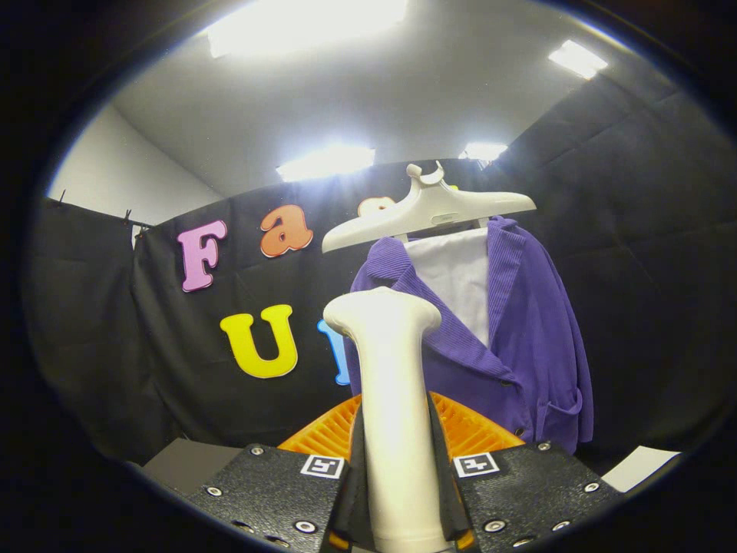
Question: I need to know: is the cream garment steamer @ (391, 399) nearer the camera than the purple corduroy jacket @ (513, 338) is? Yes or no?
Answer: yes

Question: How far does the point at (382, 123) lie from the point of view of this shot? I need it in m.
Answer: The depth is 2.266 m.

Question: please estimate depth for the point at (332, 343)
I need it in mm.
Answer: Roughly 913 mm from the viewpoint.

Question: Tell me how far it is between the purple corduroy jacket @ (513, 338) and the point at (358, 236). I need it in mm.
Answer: Just about 292 mm.

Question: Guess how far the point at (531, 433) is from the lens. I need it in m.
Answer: I'd say 0.255 m.

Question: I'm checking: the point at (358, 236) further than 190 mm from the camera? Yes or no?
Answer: yes

